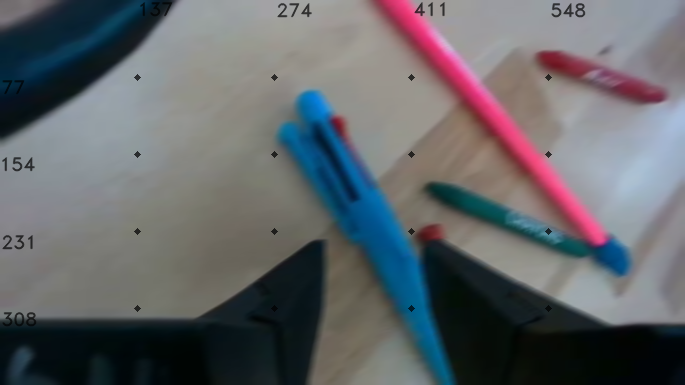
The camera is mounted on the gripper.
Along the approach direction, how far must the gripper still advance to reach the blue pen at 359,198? About 0.6 centimeters.
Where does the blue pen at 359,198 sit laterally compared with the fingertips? 0.6 centimeters to the left to line up with the blue pen at 359,198.
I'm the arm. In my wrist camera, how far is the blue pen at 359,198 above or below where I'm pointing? Around 1.7 centimeters up, I think.
